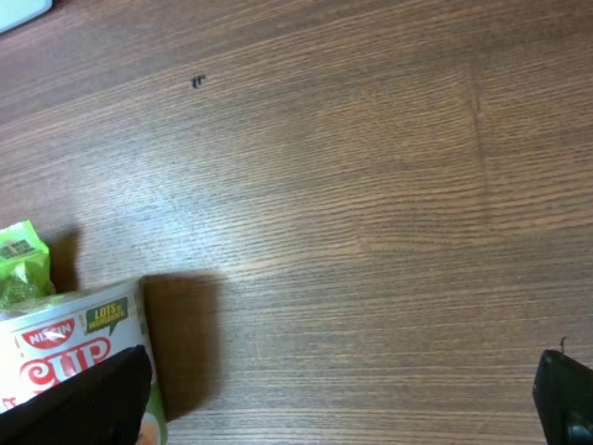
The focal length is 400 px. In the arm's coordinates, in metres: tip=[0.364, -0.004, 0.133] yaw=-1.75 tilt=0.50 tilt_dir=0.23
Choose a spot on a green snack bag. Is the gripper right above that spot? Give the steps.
Green snack bag: pixel (1, 263)
Going straight down, the gripper lands at: (396, 288)
Offset right in the image ≈ -0.263 m
Offset up in the image ≈ 0.009 m
Image right, in the arm's axes = (cos(yaw), sin(yaw)) = (cos(-1.75), sin(-1.75)) = (-0.178, -0.984)
Image up, in the arm's axes = (-sin(yaw), cos(yaw)) = (0.984, -0.178)
Move = offset right · image right + offset up · image up = -0.263 · (-0.178, -0.984) + 0.009 · (0.984, -0.178) = (0.056, 0.257) m
New position = tip + move = (0.364, -0.004) + (0.056, 0.257) = (0.420, 0.253) m
Distance to move = √(0.056² + 0.257²) = 0.263 m
Lined up (within 0.02 m)? 0.263 ≥ 0.02, so no
